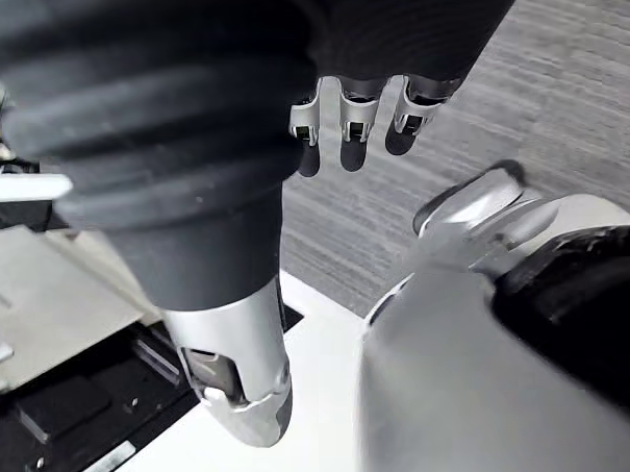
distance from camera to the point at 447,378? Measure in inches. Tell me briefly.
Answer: I'd estimate 4 inches.
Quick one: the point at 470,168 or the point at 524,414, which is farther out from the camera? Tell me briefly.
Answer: The farther one is the point at 470,168.
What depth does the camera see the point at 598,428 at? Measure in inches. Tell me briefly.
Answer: Estimated at 3 inches.
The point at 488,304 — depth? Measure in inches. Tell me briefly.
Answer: Close to 5 inches.
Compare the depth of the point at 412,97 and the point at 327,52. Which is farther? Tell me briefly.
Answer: Farther: the point at 412,97
